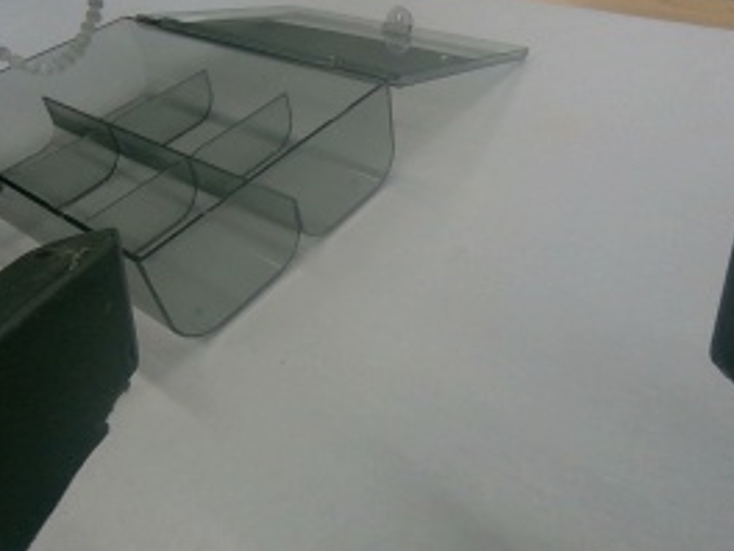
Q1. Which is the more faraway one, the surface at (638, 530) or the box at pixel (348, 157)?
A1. The box at pixel (348, 157)

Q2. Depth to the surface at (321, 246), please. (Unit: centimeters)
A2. 23.7 cm

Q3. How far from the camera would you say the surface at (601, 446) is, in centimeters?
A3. 16.2 cm

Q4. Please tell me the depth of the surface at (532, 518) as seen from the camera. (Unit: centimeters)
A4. 15.1 cm

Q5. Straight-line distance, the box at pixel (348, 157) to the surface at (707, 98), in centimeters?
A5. 17.9 cm

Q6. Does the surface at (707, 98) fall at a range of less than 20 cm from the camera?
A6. No

